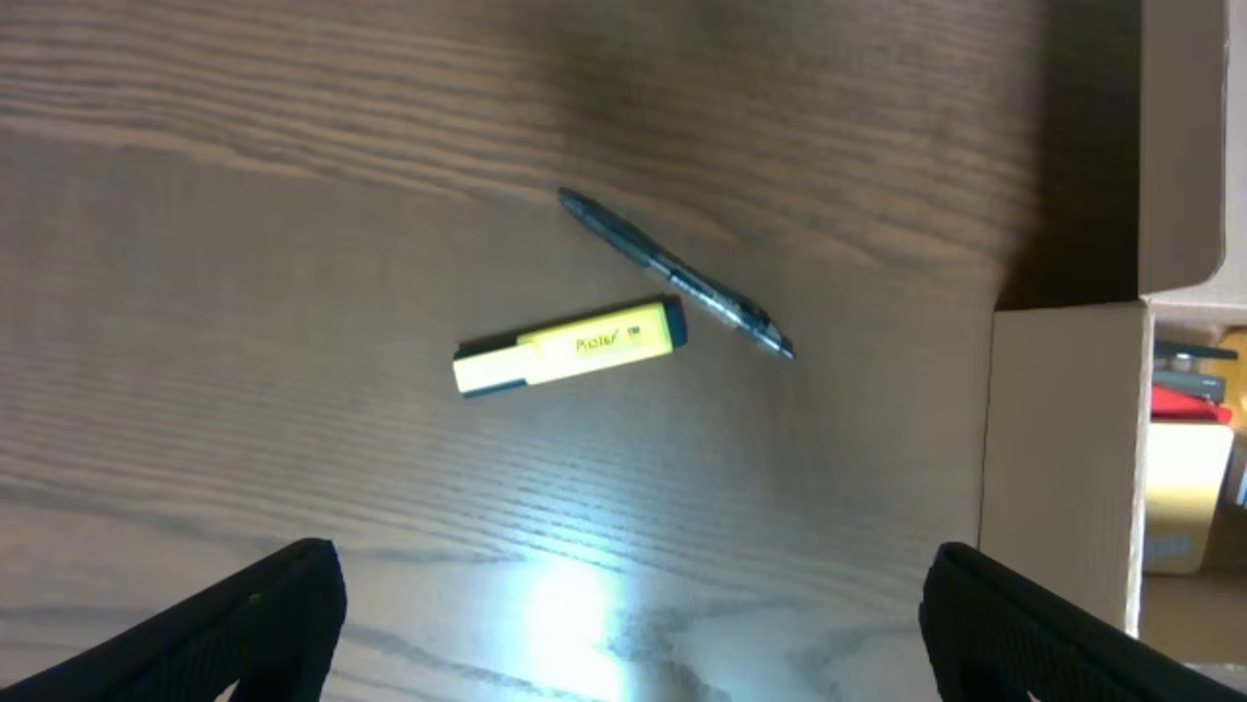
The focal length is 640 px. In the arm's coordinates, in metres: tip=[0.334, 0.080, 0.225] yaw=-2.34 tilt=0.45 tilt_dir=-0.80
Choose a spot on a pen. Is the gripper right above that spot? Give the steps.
Pen: at (608, 225)
Going straight down, the gripper lands at: (618, 413)
Offset right in the picture ≈ -0.006 m
Offset up in the picture ≈ 0.096 m
Picture right, in the arm's axes = (cos(yaw), sin(yaw)) = (cos(-2.34), sin(-2.34)) = (-0.696, -0.718)
Picture up, in the arm's axes = (-sin(yaw), cos(yaw)) = (0.718, -0.696)
Move = offset right * picture right + offset up * picture up = -0.006 * (-0.696, -0.718) + 0.096 * (0.718, -0.696) = (0.073, -0.063) m
Goal = tip + move = (0.334, 0.080) + (0.073, -0.063) = (0.407, 0.017) m
Length of the move = sqrt(0.073^2 + (-0.063)^2) = 0.096 m
Lined up (within 0.02 m)? 0.096 >= 0.02, so no
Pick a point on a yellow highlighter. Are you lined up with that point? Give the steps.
Yellow highlighter: at (630, 334)
Going straight down, the gripper lands at: (618, 413)
Offset right in the picture ≈ 0.006 m
Offset up in the picture ≈ 0.040 m
Picture right, in the arm's axes = (cos(yaw), sin(yaw)) = (cos(-2.34), sin(-2.34)) = (-0.696, -0.718)
Picture up, in the arm's axes = (-sin(yaw), cos(yaw)) = (0.718, -0.696)
Move = offset right * picture right + offset up * picture up = 0.006 * (-0.696, -0.718) + 0.040 * (0.718, -0.696) = (0.025, -0.032) m
Goal = tip + move = (0.334, 0.080) + (0.025, -0.032) = (0.359, 0.048) m
Length of the move = sqrt(0.025^2 + (-0.032)^2) = 0.041 m
Lined up (within 0.02 m)? 0.041 >= 0.02, so no
